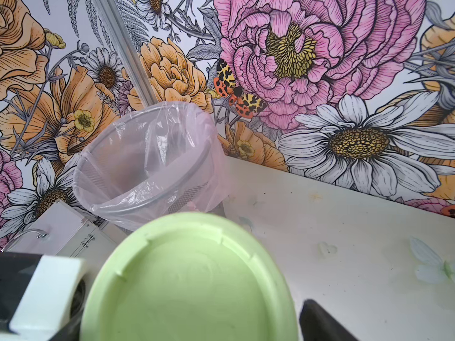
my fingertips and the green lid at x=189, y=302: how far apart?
0.5 in away.
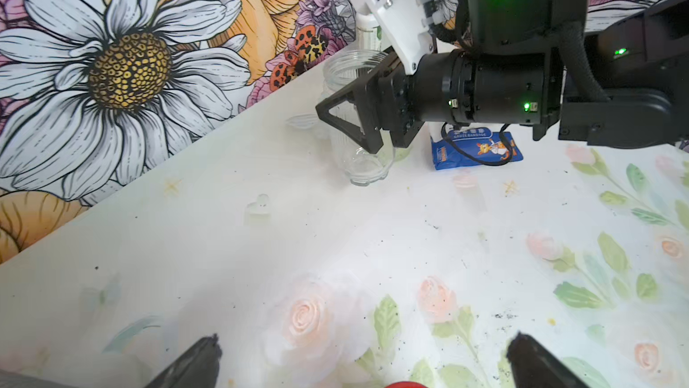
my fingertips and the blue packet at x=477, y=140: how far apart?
15.9 in away.
